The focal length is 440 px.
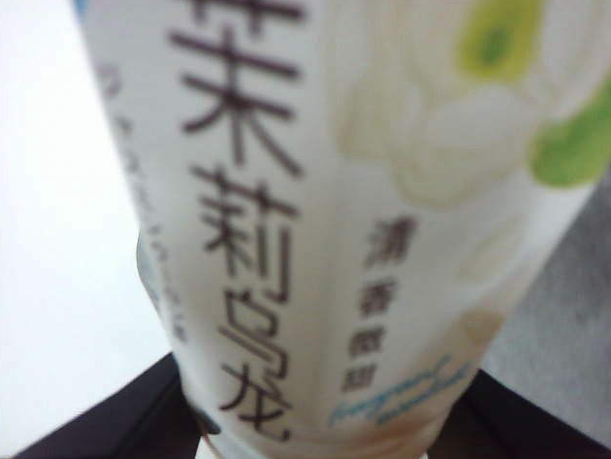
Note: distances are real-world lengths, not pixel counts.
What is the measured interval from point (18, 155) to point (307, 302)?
1.840ft

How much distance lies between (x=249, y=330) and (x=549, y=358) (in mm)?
274

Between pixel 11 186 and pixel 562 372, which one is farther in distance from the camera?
pixel 11 186

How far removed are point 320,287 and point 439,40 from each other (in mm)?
26

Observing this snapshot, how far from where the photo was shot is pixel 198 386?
0.071 meters

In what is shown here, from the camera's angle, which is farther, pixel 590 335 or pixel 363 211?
pixel 590 335

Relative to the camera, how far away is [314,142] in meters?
0.039

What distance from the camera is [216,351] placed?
61 mm

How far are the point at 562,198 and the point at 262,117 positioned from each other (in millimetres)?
37

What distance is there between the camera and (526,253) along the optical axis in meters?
0.054

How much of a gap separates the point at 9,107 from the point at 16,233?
15.7 centimetres

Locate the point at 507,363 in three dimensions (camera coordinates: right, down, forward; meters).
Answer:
(0.133, 0.088, 0.289)

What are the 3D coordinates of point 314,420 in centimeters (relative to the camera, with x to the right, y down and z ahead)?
(0.1, 2.7, 6.1)

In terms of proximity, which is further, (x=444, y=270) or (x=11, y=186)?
(x=11, y=186)

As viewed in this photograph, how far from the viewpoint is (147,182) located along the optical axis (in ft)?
0.159

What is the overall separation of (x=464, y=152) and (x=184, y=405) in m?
0.081

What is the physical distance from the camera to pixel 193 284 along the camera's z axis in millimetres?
54

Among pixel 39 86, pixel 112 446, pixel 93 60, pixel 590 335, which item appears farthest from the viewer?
pixel 39 86

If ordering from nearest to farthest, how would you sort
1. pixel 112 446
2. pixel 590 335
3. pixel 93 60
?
pixel 93 60 < pixel 112 446 < pixel 590 335

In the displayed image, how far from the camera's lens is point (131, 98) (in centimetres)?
4.3

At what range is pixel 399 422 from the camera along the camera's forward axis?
0.070 metres

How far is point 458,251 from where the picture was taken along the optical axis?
0.047m

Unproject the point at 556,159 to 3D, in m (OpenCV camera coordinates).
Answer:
(0.027, -0.007, 0.047)
